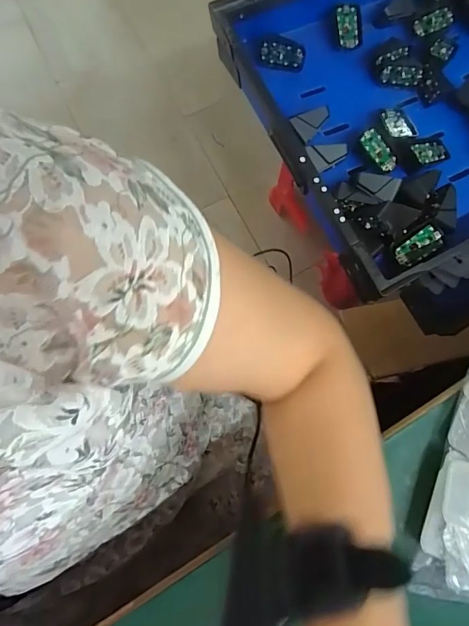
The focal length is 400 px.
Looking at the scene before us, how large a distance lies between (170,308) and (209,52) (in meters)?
1.205

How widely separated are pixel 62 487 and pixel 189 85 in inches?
46.09

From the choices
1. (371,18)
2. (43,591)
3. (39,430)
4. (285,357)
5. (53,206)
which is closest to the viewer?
(53,206)

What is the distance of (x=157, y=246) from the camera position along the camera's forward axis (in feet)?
0.565

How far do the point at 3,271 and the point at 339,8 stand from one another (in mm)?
633

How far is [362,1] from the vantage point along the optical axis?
0.533 metres

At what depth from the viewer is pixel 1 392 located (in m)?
0.146

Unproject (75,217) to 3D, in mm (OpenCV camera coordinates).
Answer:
(-54, -36, 147)

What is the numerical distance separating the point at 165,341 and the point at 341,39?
0.584m

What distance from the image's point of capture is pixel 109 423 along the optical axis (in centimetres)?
22.2

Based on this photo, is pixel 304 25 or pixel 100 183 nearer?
pixel 100 183

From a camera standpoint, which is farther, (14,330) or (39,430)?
(39,430)

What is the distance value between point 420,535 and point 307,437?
134mm

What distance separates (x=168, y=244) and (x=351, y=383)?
149mm

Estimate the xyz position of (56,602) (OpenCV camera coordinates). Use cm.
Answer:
(-16.3, 27.0, 49.4)

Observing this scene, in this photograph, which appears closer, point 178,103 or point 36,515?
point 36,515

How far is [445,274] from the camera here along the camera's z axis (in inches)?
21.70

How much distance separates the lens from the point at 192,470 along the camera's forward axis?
441mm

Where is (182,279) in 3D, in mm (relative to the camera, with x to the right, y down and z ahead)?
(-21, -18, 186)

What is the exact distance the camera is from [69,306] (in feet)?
0.478

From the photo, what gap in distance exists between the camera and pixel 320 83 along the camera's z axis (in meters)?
0.544

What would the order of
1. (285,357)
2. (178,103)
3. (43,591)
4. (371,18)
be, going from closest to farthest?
(285,357), (43,591), (371,18), (178,103)

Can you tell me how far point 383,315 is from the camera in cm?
70.9
